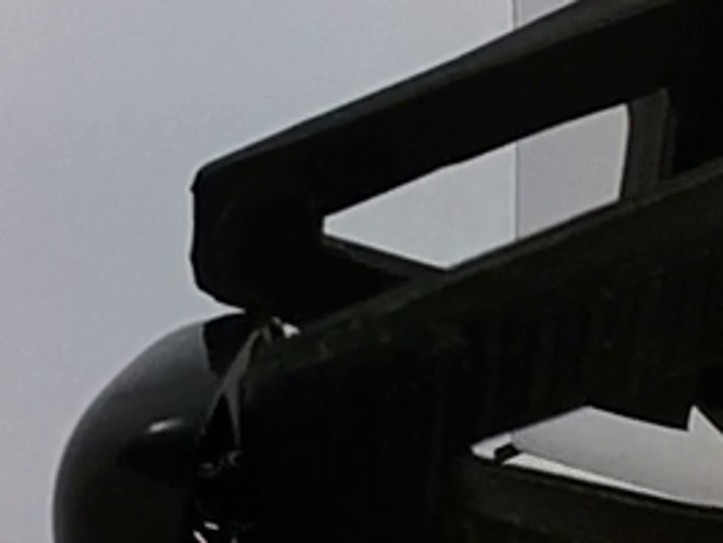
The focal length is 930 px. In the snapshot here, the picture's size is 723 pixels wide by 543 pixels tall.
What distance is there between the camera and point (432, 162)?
0.362 ft

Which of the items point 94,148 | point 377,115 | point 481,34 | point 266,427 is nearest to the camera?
point 266,427

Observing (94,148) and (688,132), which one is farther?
(94,148)

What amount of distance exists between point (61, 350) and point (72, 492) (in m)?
0.61

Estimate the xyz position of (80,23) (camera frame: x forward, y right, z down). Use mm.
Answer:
(638, -205, -179)

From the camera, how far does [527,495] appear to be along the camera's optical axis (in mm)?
74

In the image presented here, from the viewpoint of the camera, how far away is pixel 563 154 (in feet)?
3.23

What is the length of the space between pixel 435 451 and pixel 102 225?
64.3 centimetres

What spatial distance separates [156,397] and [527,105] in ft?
0.19

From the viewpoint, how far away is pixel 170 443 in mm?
78

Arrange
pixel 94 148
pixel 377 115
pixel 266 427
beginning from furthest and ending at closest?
pixel 94 148, pixel 377 115, pixel 266 427

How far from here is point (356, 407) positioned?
0.06 m

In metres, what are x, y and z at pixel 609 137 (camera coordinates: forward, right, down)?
(0.936, 0.258, -0.137)

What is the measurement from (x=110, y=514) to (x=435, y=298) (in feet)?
0.12

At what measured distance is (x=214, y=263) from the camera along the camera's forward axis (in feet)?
0.36

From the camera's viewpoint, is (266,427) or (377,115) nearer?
(266,427)

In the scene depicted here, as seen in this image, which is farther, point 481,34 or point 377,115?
point 481,34

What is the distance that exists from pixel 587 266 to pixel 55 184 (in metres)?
0.63

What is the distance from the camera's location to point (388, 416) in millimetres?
64

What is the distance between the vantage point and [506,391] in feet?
0.21

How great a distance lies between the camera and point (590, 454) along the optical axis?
0.93 meters

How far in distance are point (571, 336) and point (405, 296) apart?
0.01 m

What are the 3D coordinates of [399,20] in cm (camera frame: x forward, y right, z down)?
(86.5, 3.6, -23.9)
